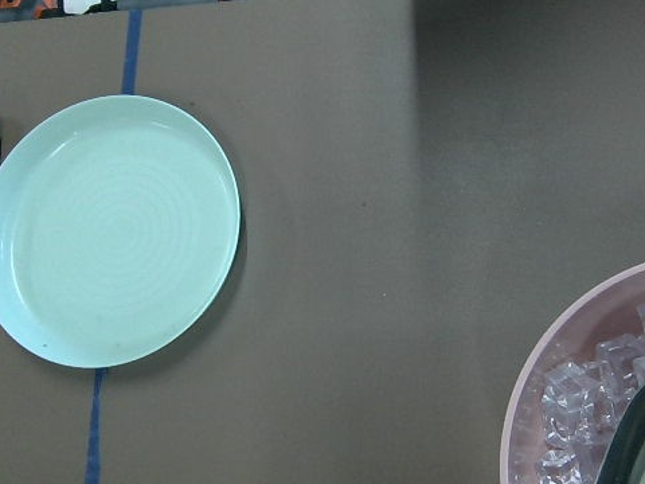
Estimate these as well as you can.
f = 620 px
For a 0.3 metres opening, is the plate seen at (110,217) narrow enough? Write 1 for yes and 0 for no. 1
